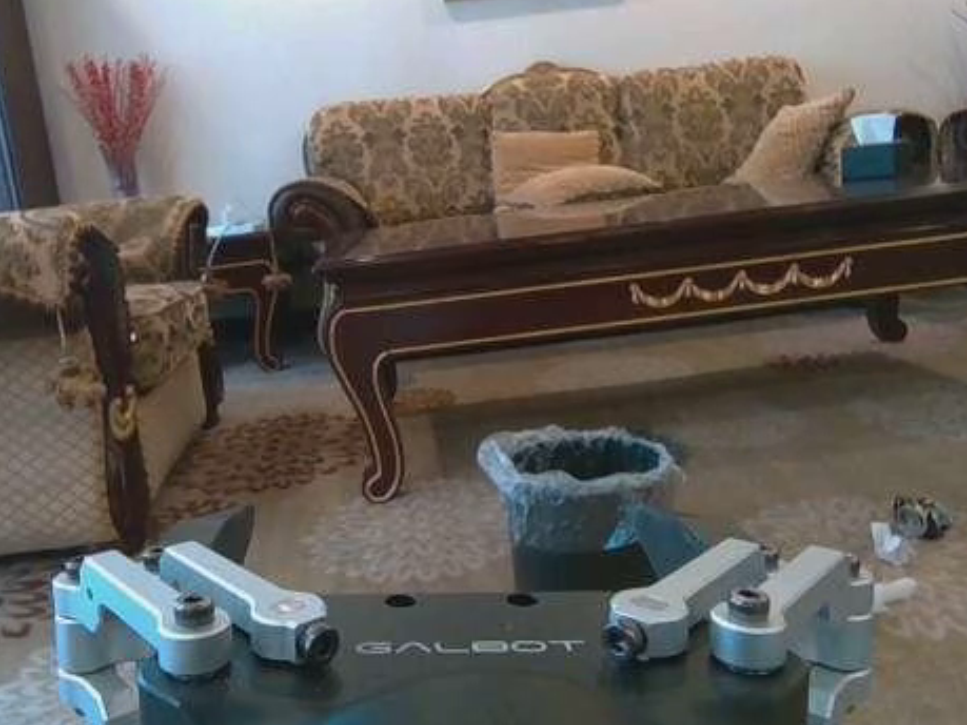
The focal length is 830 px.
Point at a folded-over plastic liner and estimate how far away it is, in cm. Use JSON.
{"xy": [571, 483], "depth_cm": 101.8}
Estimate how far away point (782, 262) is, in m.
1.67
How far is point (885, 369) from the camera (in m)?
2.20
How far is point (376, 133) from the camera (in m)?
3.40
